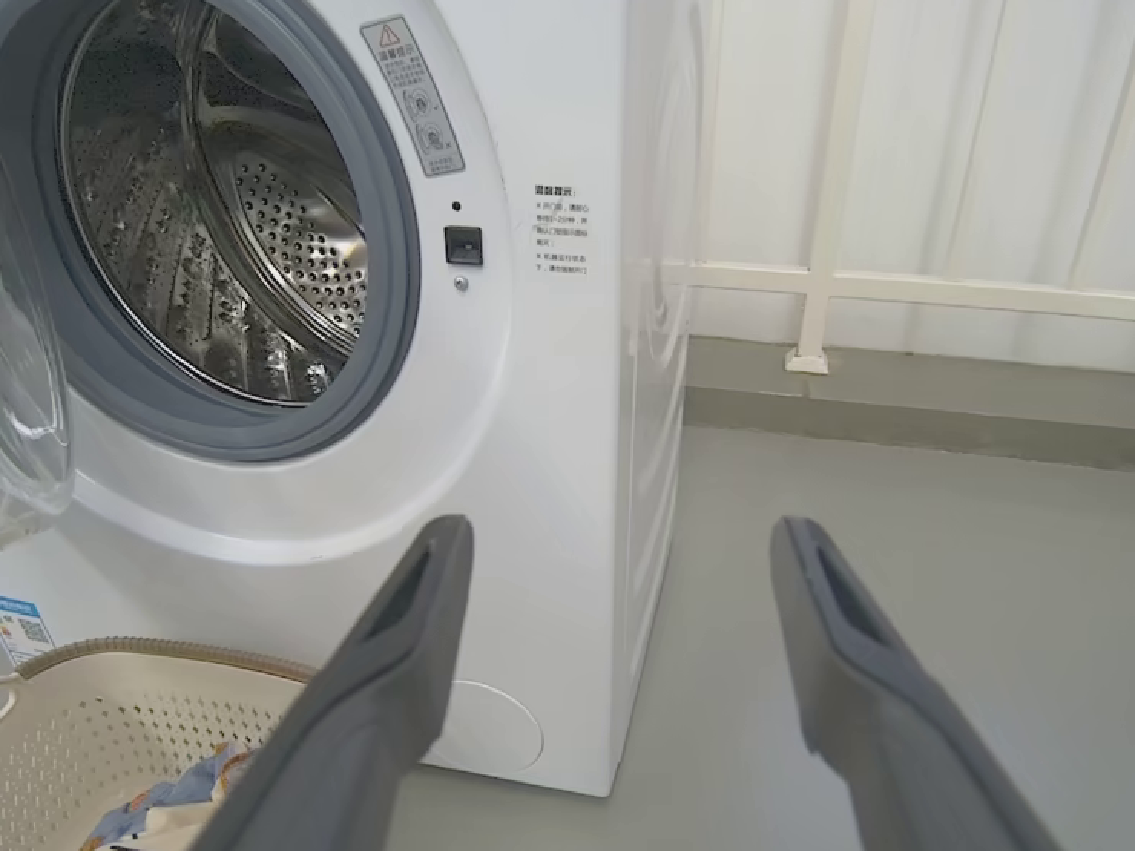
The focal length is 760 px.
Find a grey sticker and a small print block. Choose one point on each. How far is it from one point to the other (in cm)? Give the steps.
Grey sticker: at (414, 95), depth ≈ 38.8 cm
Small print block: at (563, 233), depth ≈ 38.6 cm
Offset in the image plane ≈ 10.5 cm
Depth offset = 38.8 - 38.6 = 0.2 cm
Distance = √(offset in the image plane² + depth offset²) = √(10.5² + 0.2²) = 10.5 cm
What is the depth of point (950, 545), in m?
0.892
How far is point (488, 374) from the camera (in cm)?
44.6
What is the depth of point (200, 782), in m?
0.556
